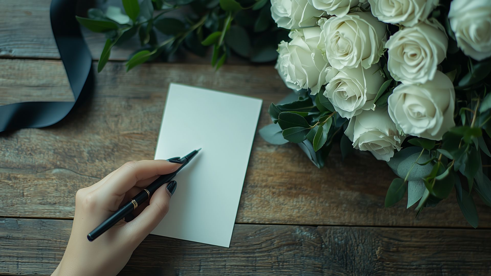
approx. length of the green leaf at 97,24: 52 mm
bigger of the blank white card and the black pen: the blank white card
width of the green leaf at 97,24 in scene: 15 mm
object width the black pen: 11 mm
